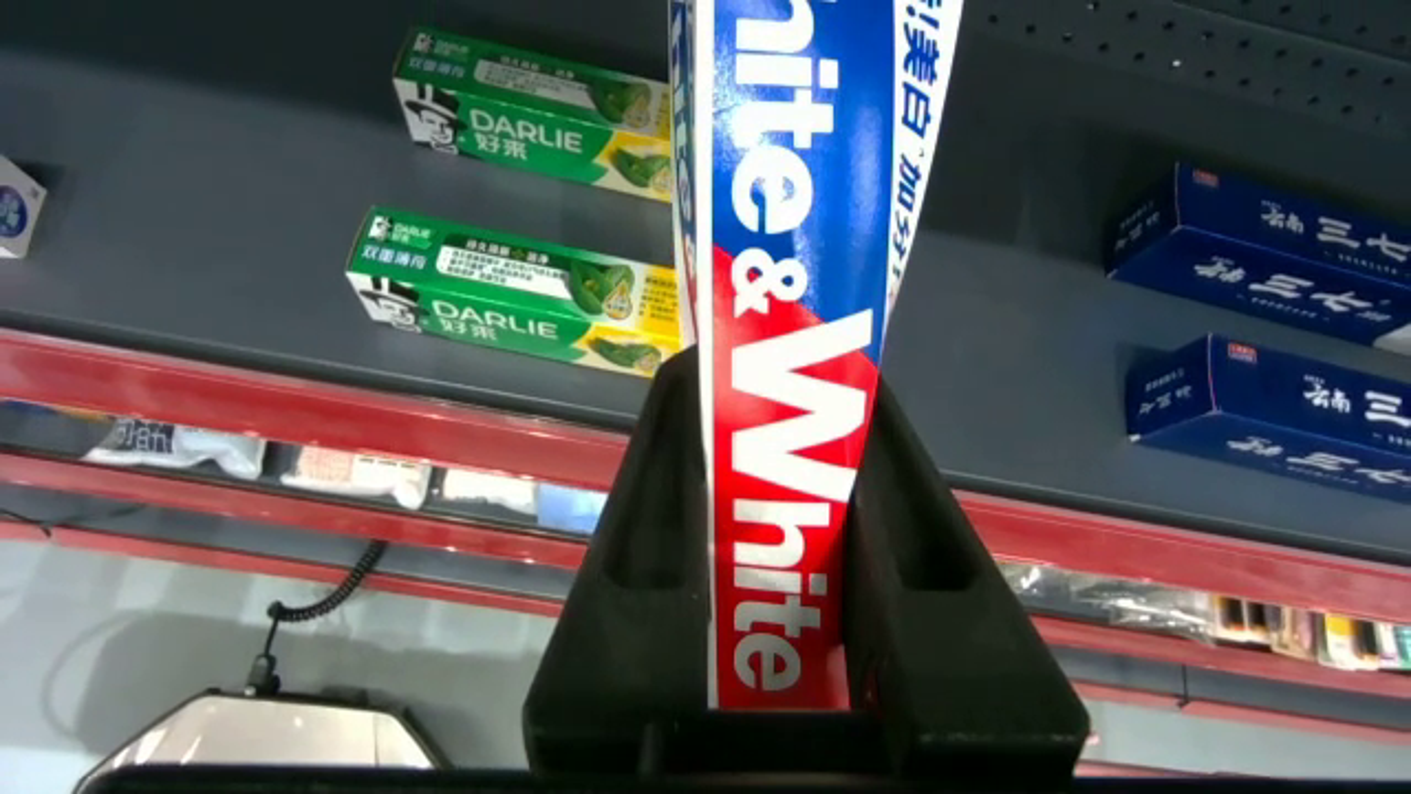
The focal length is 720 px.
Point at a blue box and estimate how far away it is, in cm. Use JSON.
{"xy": [1242, 245], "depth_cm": 34.6}
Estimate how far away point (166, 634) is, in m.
1.074
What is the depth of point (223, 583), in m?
1.093
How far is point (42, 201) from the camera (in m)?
0.320
